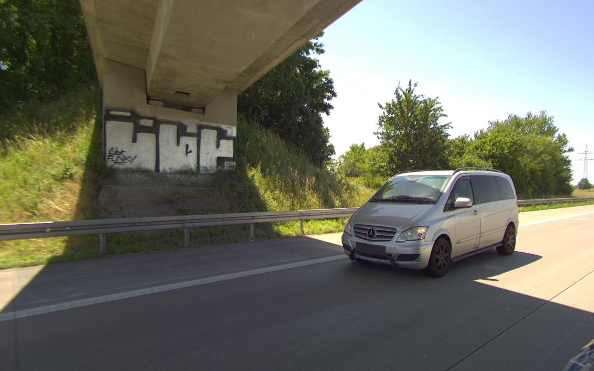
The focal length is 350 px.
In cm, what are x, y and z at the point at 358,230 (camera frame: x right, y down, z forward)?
(126, 88, 707)

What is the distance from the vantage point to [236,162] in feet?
58.0

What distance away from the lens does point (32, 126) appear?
15.5 metres

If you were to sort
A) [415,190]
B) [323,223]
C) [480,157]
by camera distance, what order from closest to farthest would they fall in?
[415,190] < [323,223] < [480,157]

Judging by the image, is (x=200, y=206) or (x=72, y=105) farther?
(x=72, y=105)

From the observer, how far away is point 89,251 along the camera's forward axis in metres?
8.71

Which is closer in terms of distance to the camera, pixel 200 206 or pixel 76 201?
pixel 76 201

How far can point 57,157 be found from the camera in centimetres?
1275

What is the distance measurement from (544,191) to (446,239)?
43632mm

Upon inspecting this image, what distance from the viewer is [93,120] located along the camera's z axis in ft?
51.9

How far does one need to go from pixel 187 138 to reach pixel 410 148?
2173cm

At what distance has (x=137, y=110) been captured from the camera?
14533 millimetres

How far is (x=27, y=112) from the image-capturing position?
1597 cm

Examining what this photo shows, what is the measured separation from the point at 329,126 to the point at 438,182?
40.3m

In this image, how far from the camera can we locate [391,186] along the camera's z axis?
25.4 feet

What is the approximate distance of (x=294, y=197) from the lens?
15.8 m

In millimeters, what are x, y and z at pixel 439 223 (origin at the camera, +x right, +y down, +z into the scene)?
(2424, 617, 5885)

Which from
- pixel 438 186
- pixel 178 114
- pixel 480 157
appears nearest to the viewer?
pixel 438 186

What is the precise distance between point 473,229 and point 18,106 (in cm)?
2131

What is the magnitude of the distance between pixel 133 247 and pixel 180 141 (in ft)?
23.3

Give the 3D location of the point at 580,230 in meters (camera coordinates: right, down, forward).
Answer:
(10.11, 1.53, 12.29)

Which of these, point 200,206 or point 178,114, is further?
point 178,114

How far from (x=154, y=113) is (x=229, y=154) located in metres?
3.87
